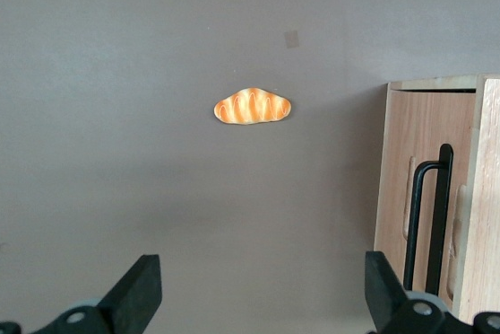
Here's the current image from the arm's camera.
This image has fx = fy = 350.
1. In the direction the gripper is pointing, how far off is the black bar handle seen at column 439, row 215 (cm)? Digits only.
22.0
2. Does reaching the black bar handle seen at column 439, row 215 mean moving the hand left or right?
right
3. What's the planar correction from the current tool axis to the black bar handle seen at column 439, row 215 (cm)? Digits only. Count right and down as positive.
[18.8, 8.1]
